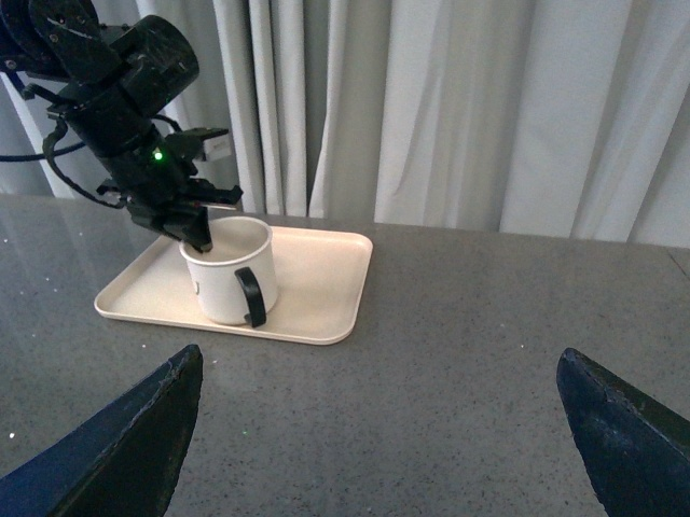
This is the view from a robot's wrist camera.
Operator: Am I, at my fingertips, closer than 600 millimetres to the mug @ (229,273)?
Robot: yes
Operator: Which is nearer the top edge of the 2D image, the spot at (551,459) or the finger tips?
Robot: the finger tips
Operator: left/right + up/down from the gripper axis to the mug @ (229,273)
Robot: left by 123 millimetres, down by 149 millimetres
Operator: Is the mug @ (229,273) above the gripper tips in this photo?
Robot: yes
